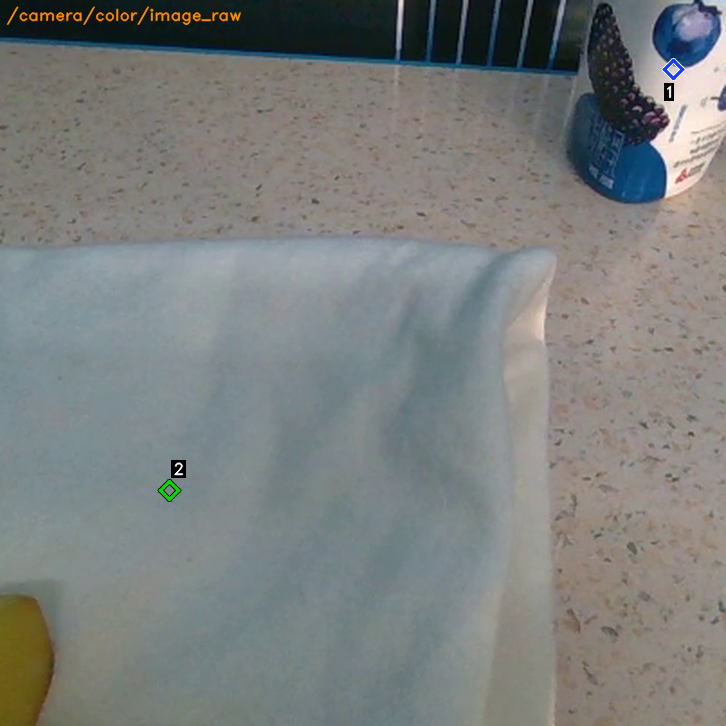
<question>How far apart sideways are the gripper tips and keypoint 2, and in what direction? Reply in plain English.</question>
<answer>32 mm to the left, more or less.</answer>
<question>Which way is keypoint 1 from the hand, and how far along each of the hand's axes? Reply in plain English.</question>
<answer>100 mm to the right, 59 mm up and 212 mm forward in the gripper frame.</answer>
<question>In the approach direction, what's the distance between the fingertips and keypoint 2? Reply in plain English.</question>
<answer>Looks like 14 mm.</answer>
